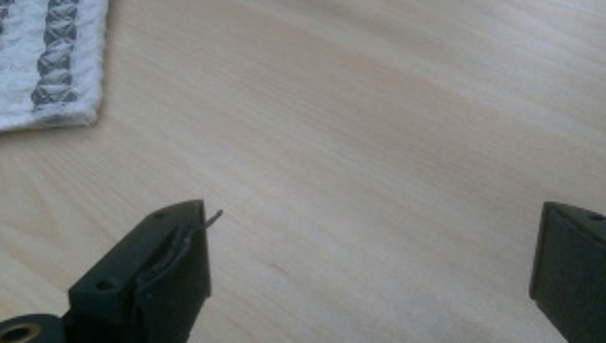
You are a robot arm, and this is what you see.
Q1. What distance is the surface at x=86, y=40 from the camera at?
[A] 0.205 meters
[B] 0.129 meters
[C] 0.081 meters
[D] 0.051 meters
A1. A

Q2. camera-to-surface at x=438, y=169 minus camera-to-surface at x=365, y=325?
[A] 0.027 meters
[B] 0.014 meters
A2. A

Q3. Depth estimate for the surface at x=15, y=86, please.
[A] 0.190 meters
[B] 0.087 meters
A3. A

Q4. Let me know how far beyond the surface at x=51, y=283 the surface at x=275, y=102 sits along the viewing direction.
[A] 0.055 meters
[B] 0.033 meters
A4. B

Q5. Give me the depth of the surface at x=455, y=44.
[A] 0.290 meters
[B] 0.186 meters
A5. B

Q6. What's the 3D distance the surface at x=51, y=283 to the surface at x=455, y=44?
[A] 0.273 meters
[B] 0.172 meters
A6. B

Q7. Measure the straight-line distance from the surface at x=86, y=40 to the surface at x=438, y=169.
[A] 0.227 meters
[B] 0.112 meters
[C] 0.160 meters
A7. C

